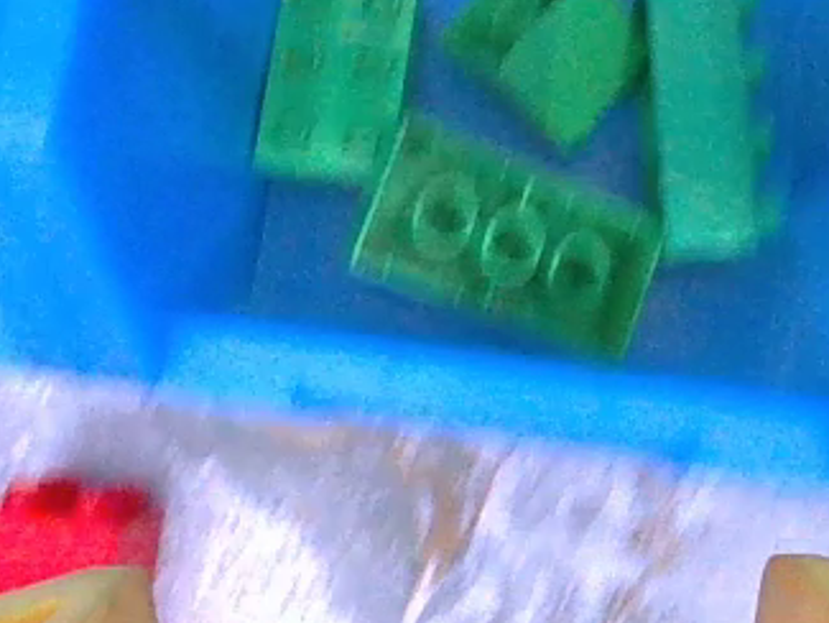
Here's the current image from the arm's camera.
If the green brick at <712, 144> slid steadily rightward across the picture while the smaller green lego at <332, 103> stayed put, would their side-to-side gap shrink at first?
No
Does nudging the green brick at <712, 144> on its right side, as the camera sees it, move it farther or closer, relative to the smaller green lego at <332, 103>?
Closer
